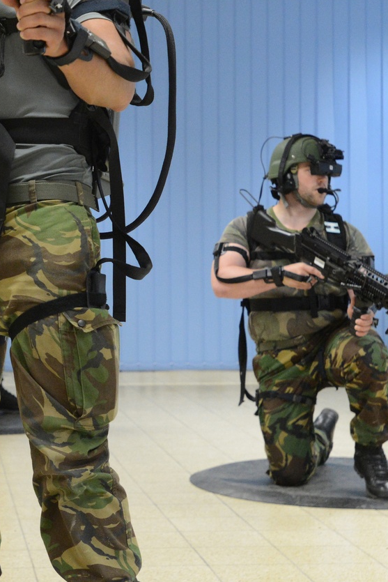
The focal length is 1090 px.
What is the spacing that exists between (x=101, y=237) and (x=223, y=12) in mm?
6616

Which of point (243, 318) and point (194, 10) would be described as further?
point (194, 10)

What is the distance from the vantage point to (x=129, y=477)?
467 centimetres

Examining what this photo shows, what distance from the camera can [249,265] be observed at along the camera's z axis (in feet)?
14.7

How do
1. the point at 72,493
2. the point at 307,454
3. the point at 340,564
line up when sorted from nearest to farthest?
the point at 72,493
the point at 340,564
the point at 307,454

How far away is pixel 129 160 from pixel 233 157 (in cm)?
83

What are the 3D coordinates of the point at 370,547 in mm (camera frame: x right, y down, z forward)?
(563, 816, 3558)

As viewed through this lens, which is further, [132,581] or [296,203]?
[296,203]

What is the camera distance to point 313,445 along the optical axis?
442 cm

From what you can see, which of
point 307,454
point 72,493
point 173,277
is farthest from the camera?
point 173,277

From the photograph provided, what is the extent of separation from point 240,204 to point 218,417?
2585 millimetres

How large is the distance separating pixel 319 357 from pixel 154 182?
14.4 feet

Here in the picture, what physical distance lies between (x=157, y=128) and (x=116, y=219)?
626cm

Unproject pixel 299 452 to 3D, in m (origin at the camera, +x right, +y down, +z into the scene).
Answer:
(0.41, 0.63, 4.34)

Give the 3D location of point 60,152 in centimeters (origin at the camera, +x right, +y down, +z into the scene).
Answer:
(-26, -27, 209)

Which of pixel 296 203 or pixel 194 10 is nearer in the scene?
pixel 296 203

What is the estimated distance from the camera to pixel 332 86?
8.60 metres

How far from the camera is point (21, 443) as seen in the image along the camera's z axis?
5.41 metres

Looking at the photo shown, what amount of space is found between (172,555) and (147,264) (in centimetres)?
155

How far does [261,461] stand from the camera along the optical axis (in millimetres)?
5045

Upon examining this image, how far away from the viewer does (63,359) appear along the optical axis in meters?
1.99

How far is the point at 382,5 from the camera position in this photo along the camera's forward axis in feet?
28.4

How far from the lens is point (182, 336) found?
8551 millimetres
